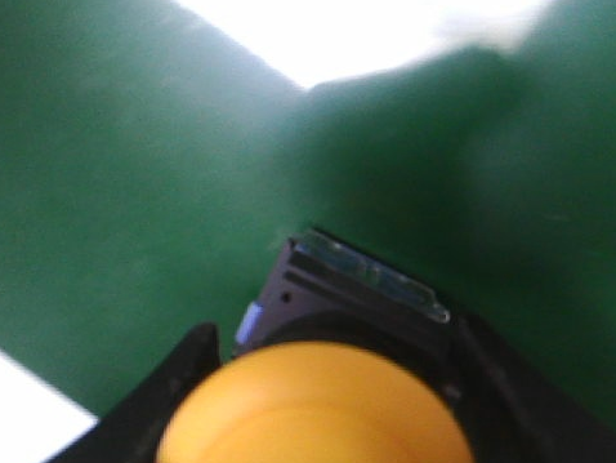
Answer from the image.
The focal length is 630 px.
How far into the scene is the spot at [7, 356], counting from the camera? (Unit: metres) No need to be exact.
Approx. 0.16 m

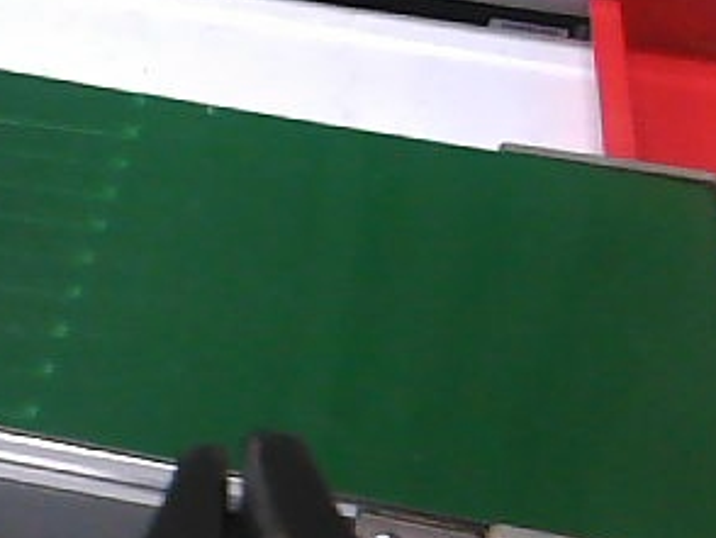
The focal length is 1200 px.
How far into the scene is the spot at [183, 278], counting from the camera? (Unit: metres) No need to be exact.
Approx. 0.36 m

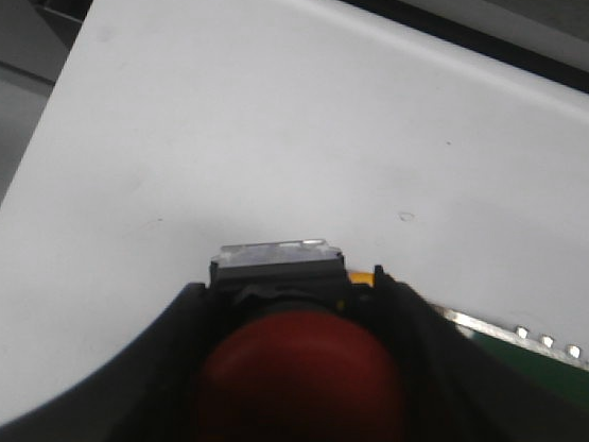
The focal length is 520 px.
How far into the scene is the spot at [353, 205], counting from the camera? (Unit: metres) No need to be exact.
Approx. 0.33 m

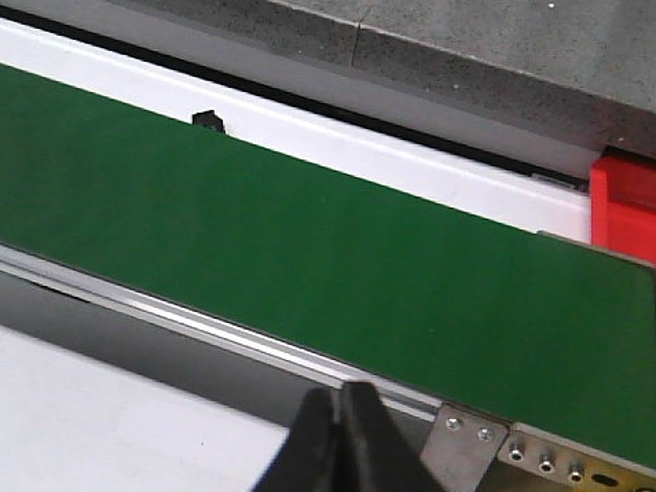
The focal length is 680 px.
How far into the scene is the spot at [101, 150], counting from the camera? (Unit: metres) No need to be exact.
Approx. 0.42 m

